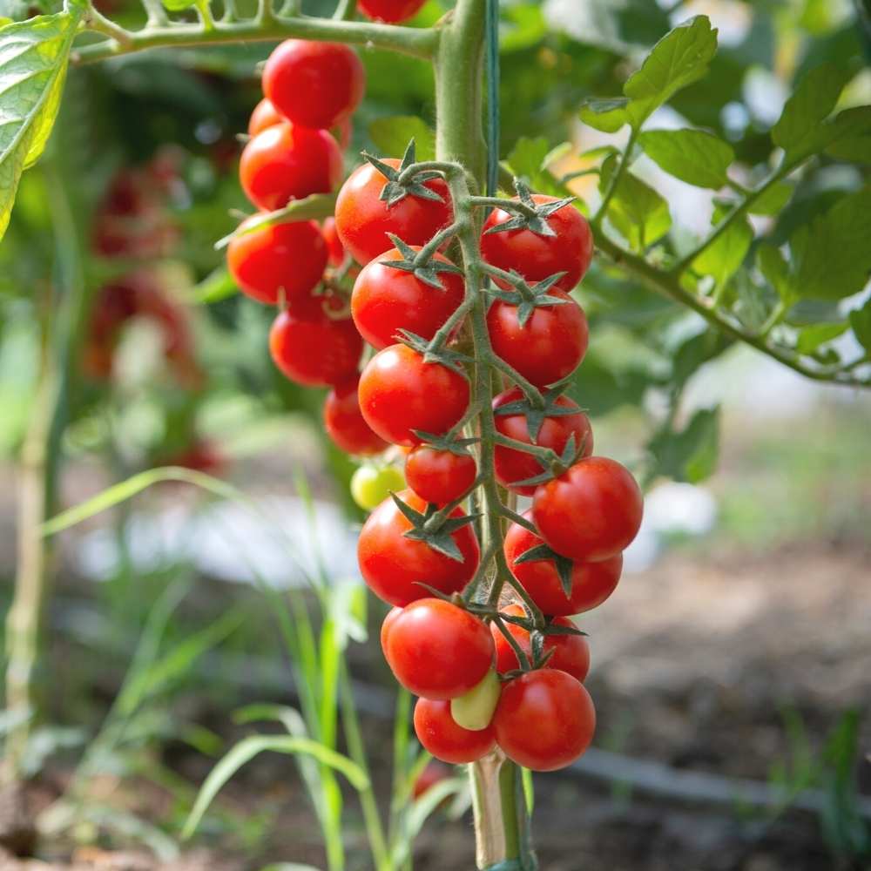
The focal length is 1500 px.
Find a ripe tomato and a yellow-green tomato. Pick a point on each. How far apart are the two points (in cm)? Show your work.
Ripe tomato: pixel (411, 557), depth ~ 37.1 cm
Yellow-green tomato: pixel (477, 704), depth ~ 36.8 cm
Offset across the image ~ 4.0 cm
Depth offset = 37.1 - 36.8 = 0.3 cm
Distance = sqrt(offset across the image**2 + depth offset**2) = sqrt(4.0**2 + 0.3**2) = 4.0 cm
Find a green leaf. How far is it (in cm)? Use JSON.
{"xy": [690, 155], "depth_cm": 45.1}
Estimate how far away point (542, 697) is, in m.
0.36
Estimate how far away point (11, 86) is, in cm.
38.6
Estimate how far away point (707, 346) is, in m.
0.56
